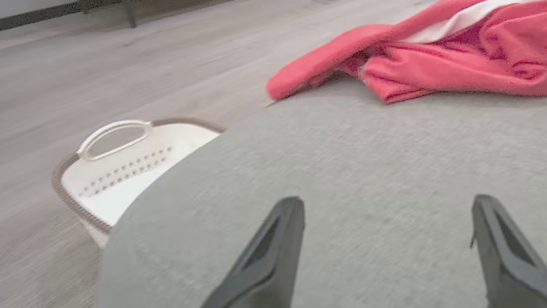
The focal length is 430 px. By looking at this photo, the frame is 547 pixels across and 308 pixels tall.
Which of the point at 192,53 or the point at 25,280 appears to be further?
the point at 192,53

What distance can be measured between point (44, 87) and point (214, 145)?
1.205 meters

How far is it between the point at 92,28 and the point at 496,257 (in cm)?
192.9

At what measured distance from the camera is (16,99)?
130.8 cm

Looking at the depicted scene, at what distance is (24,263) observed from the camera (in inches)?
30.48

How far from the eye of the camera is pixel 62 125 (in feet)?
3.812

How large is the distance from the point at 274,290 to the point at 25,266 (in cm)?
79.9

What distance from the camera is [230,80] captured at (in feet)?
4.352

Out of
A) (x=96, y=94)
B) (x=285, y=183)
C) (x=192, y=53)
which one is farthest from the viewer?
(x=192, y=53)

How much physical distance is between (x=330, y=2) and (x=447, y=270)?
78.13 inches

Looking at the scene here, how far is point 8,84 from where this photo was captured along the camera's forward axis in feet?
4.604

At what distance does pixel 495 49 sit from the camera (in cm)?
30.0

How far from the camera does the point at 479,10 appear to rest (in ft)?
1.025

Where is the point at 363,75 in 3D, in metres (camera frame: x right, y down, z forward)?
(0.069, -0.060, 0.323)

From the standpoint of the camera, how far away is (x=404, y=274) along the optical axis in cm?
18.5

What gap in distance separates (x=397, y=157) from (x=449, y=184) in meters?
0.039

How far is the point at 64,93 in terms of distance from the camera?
131.9 centimetres

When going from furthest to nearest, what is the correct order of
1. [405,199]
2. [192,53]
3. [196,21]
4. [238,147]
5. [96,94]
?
[196,21], [192,53], [96,94], [238,147], [405,199]

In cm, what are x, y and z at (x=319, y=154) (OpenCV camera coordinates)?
(2.9, 0.0, 27.2)

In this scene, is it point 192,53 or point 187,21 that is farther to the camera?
point 187,21

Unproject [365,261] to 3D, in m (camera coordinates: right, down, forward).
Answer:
(0.043, 0.051, 0.197)

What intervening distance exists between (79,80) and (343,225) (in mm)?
1334

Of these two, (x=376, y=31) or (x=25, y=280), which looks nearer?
(x=376, y=31)
